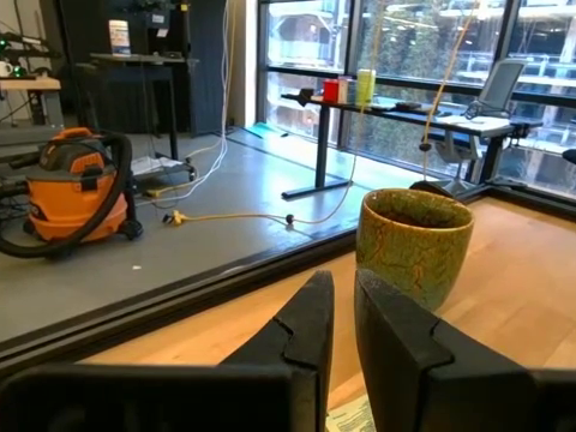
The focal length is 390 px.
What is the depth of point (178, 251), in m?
2.34
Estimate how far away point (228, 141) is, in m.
5.04
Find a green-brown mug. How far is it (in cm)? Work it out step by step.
Pixel: (405, 227)
Edges: (358, 231), (462, 260)
Apparent size = √((462 − 358)² + (260 − 231)²) = 108 px
True size ≈ 9.2 cm
Distance from the camera = focal length × true size ÷ apparent size = 390 × 9.2 ÷ 108 = 33.2 cm
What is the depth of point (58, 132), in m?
2.62
